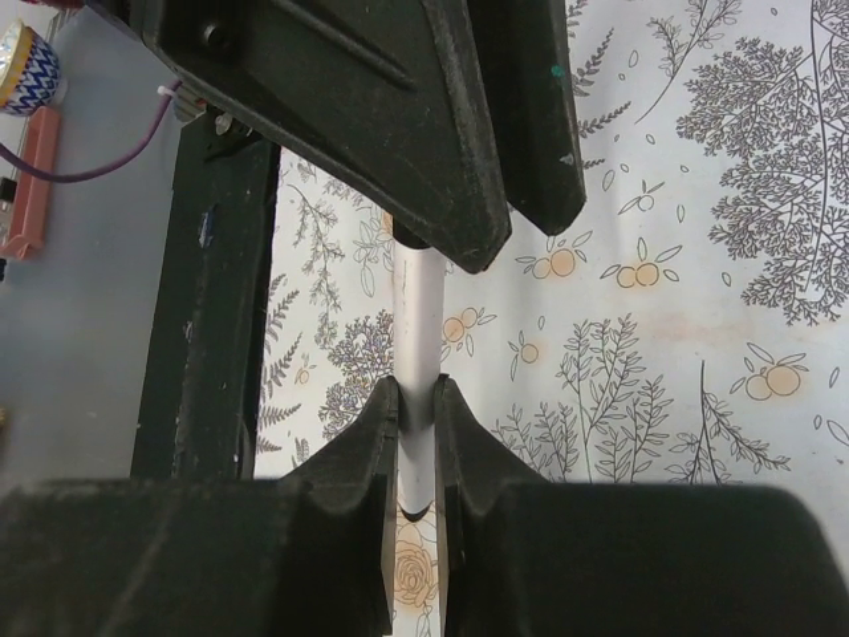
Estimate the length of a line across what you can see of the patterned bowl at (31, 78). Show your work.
Physical size ≈ 10.0 cm
Edges: (32, 29), (32, 113)
Size in pixels = 113 - 29 = 84 px
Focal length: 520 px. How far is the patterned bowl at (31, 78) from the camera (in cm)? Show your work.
Distance = focal length · physical size / size in pixels = 520 · 10.0 / 84 = 61.9 cm
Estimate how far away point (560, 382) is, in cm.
21.9
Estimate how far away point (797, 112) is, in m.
0.193
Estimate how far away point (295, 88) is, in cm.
10.7
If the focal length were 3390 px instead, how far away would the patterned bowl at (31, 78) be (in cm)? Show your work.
Distance = focal length · physical size / size in pixels = 3390 · 10.0 / 84 = 403.6 cm
